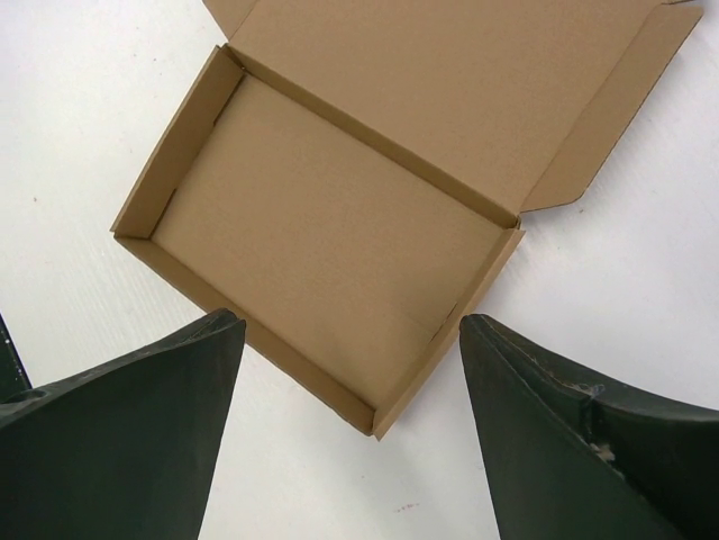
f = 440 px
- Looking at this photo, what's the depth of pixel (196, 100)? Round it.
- Its depth is about 26 centimeters.
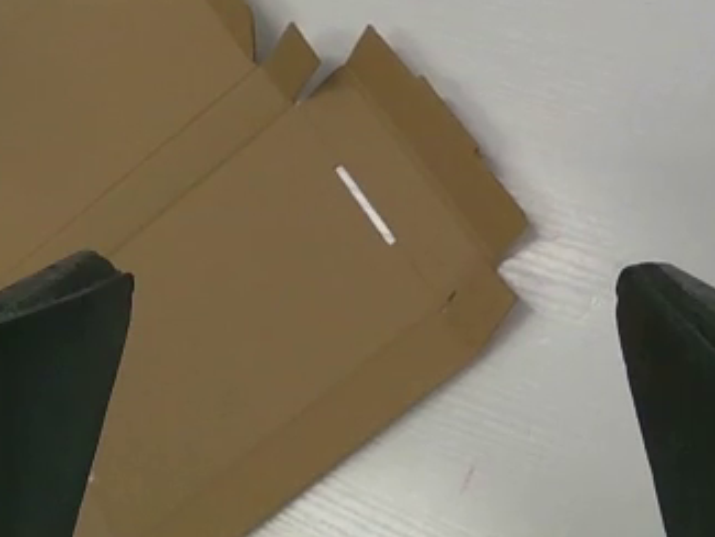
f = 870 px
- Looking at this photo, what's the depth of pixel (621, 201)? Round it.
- Its depth is about 39 centimeters.
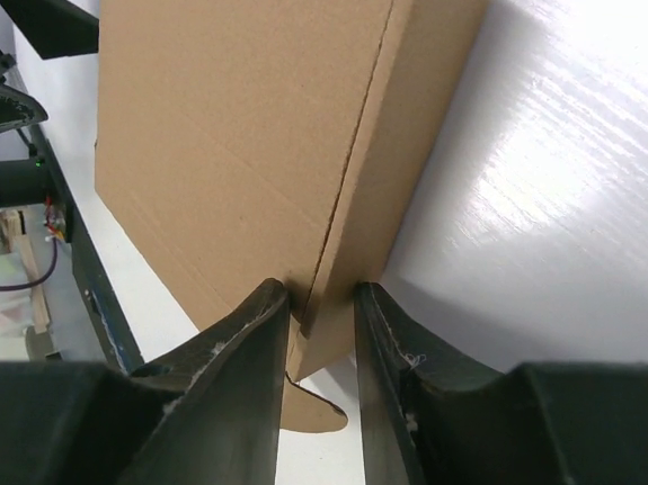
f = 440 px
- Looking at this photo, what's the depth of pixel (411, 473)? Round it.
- Its depth is about 6 centimeters.
